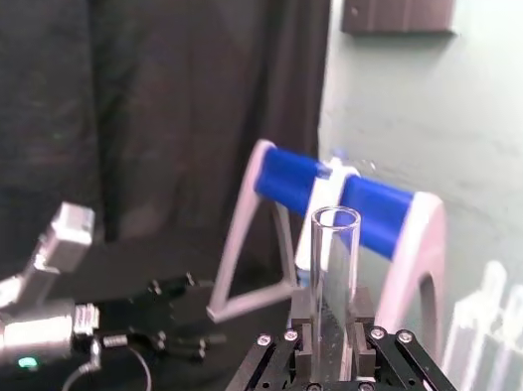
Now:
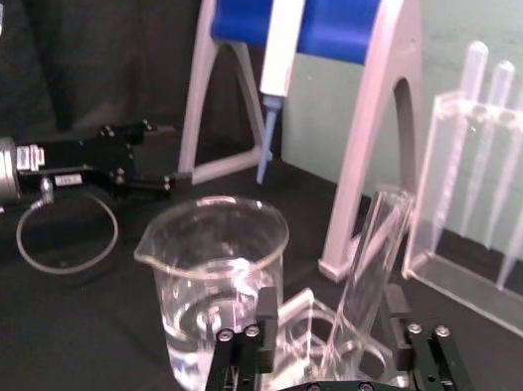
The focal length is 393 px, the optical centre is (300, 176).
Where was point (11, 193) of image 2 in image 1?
[65, 353]
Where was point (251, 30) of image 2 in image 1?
[291, 196]
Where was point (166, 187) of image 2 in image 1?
[201, 353]
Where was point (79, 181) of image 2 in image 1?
[124, 342]
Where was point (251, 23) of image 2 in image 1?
[291, 190]
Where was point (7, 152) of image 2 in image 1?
[68, 315]
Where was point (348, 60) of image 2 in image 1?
[378, 251]
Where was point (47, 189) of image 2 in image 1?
[96, 353]
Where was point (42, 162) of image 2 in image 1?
[96, 323]
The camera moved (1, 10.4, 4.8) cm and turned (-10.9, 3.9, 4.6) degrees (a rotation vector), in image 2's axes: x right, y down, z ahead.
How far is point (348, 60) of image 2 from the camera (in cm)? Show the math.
Match in image 1: (378, 251)
Lens distortion: small
Without the rotation = (378, 251) rotated by (10.9, -3.9, -4.6) degrees = (352, 170)
Parallax in y = 170 - 60 = 110 px
Pixels from centre = 170 - 176 = -6 px
Depth = (focal length * move down - pixels from centre * move ahead) / parallax = (393 * 10.4 - (-6) * 4.8) / 110 = (4087.2 - (-28.8)) / 110 = 4116 / 110 = 37.4 cm
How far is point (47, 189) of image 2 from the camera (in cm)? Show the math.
Match in image 1: (96, 353)
Lens distortion: small
Without the rotation = (96, 353) rotated by (10.9, -3.9, -4.6) degrees = (88, 290)
Parallax in y = 290 - 189 = 101 px
Pixels from centre = 290 - 176 = 114 px
Depth = (focal length * move down - pixels from centre * move ahead) / parallax = (393 * 10.4 - 114 * 4.8) / 101 = (4087.2 - 547.2) / 101 = 3540 / 101 = 35.0 cm
